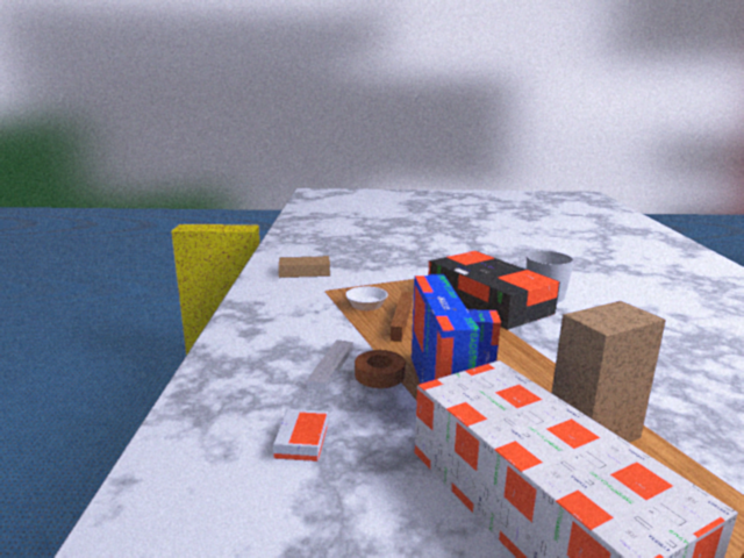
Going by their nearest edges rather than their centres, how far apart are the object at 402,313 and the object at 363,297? 21 mm
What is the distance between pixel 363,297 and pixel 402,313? 122 mm
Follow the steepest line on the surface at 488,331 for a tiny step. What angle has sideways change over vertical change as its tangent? 0°
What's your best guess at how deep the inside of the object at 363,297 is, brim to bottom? 14 mm
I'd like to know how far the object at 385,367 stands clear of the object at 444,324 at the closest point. 15 mm
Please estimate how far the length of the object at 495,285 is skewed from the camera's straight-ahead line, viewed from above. 34°
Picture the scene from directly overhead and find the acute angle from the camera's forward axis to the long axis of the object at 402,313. 10°
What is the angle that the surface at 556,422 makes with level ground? 0°
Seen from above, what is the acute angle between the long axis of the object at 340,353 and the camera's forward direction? 15°
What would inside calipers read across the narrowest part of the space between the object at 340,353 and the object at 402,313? 54 mm
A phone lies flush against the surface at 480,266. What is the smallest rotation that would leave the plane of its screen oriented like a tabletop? 0°
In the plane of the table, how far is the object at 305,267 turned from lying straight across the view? 7°
